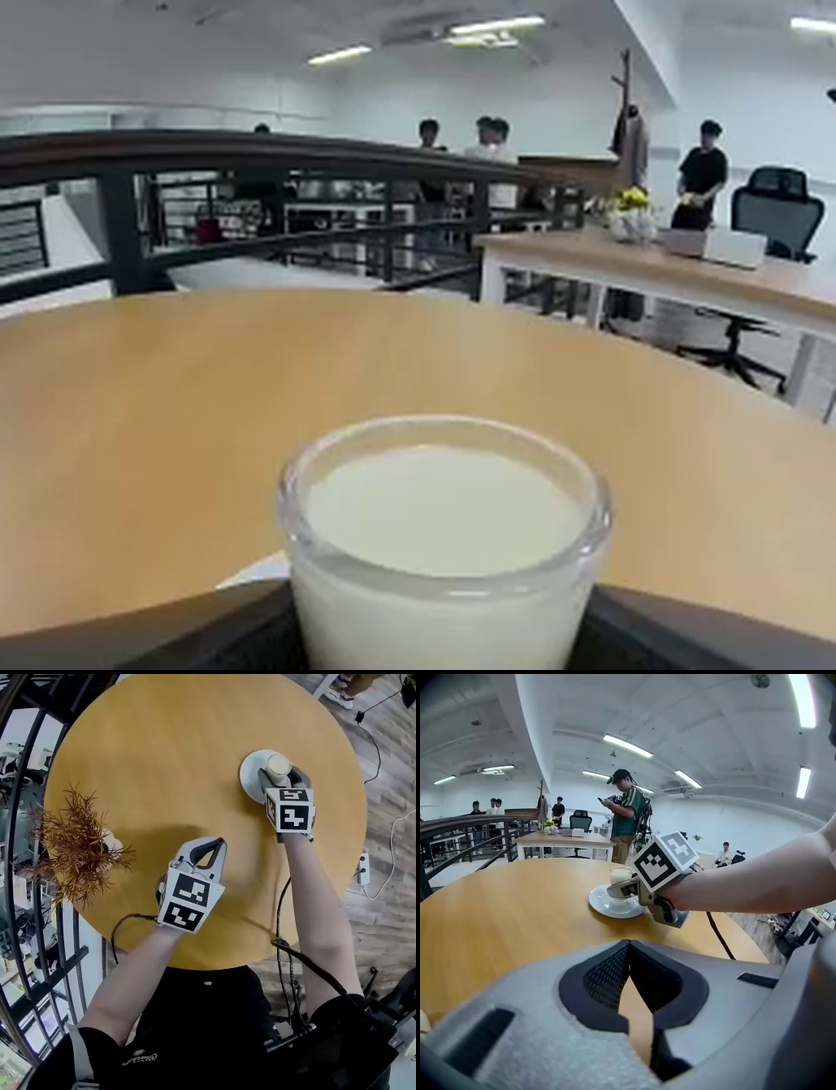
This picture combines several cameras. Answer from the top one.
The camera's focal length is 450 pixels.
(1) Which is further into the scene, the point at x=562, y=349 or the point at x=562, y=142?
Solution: The point at x=562, y=142.
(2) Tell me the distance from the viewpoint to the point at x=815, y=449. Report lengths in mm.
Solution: 227 millimeters.
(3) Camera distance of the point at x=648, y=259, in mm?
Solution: 997 millimeters.
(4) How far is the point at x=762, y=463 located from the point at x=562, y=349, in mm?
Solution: 199 millimeters.
